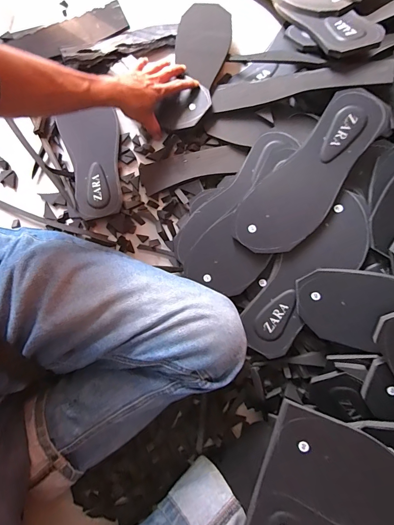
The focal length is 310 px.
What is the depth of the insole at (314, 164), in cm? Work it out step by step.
Edges: (379, 100), (248, 249)
True span ≈ 27.9 cm
Apparent span = √((379 − 248)² + (249 − 100)²) = 198 px
Depth = focal length × true span ÷ apparent span = 310 × 27.9 ÷ 198 = 43.7 cm
